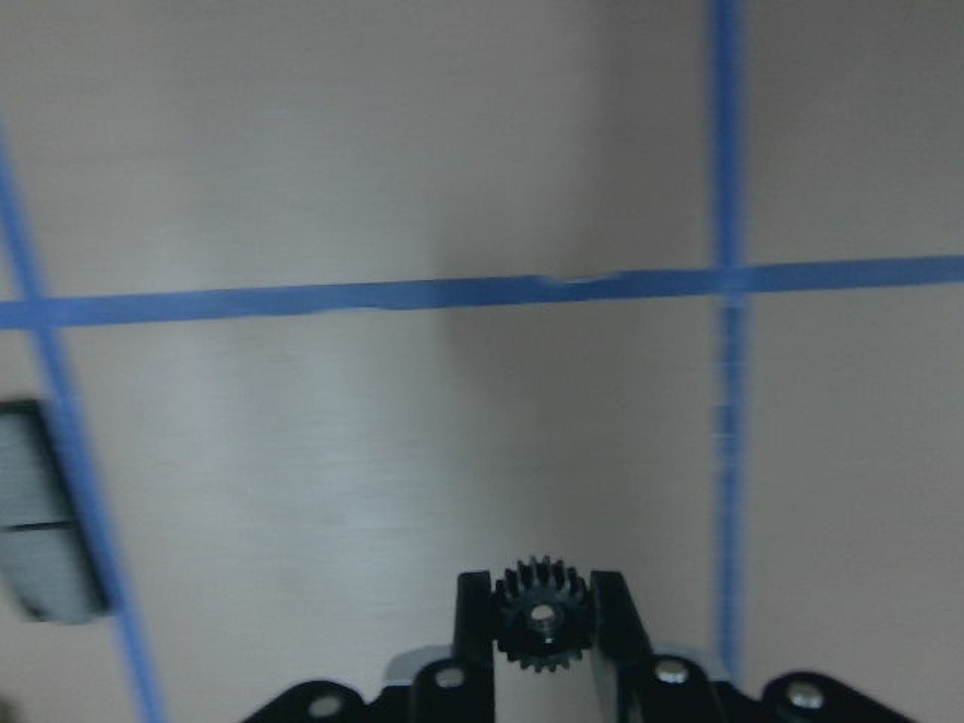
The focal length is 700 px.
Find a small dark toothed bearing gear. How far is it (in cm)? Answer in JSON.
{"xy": [539, 595], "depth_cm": 14.8}
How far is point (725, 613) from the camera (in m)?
0.279
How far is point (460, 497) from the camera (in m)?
0.261
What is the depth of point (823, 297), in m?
0.238
